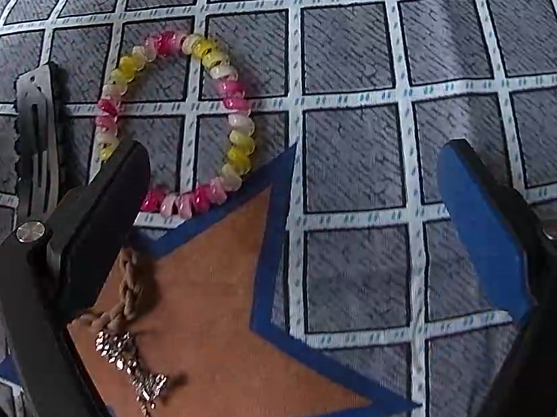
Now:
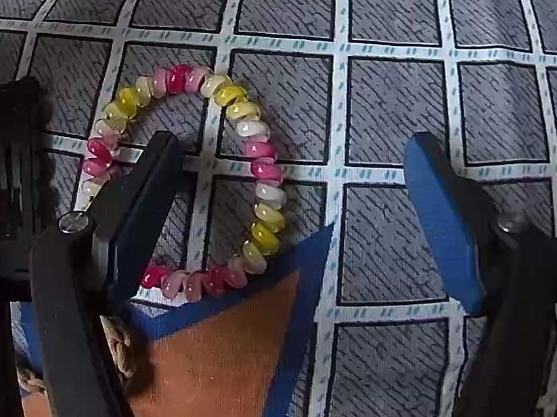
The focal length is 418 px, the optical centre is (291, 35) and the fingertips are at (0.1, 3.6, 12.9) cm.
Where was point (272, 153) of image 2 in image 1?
[241, 90]
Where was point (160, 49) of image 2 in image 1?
[150, 24]
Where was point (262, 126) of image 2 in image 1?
[232, 70]
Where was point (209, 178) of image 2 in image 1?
[194, 118]
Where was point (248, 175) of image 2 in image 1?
[224, 112]
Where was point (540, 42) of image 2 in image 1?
out of view
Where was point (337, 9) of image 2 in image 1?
out of view
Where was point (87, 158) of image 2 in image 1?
[99, 116]
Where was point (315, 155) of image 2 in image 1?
[277, 89]
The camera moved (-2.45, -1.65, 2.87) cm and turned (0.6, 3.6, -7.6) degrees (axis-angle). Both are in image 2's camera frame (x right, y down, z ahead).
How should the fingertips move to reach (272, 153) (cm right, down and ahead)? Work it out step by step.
In image 1: (241, 90)
Lens distortion: small
Without the rotation = (241, 90) rotated by (-0.6, -3.6, 7.6) degrees = (207, 86)
Disparity in y = 86 - 153 = -67 px
Pixels from centre = 86 - 35 = 51 px
Depth = (focal length * move down - pixels from centre * move ahead) / disparity = (418 * (-1.65) - 51 * 2.87) / (-67) = (-689.7 - 146.37) / (-67) = -836.07 / (-67) = 12.5 cm
Right of the camera = (x - centre x) * depth / focal length = (272 - 291) * 12.5 / 418 = -0.6 cm
Down from the camera = (y - centre y) * depth / focal length = (153 - 35) * 12.5 / 418 = 3.5 cm
Offset = (right, down, depth) - fingertips = (-0.6, 3.5, 12.5) - (0.1, 3.6, 12.9) = (-0.7, -0.1, -0.4) cm
Is that point where the fingertips would close? yes
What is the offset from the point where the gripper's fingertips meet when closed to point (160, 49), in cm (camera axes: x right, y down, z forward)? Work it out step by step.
In image 1: (150, 24)
Lens distortion: small
Without the rotation = (150, 24) rotated by (-0.6, -3.6, 7.6) degrees = (123, 7)
Disparity in y = 7 - 49 = -42 px
Pixels from centre = 7 - 35 = -28 px
Depth = (focal length * move down - pixels from centre * move ahead) / disparity = (418 * (-1.65) - (-28) * 2.87) / (-42) = (-689.7 - (-80.36)) / (-42) = -609.34 / (-42) = 14.5 cm
Right of the camera: about -4.7 cm
Down from the camera: about 0.5 cm
Offset = (right, down, depth) - fingertips = (-4.7, 0.5, 14.5) - (0.1, 3.6, 12.9) = (-4.8, -3.1, 1.6) cm
Is that point where the fingertips would close? no
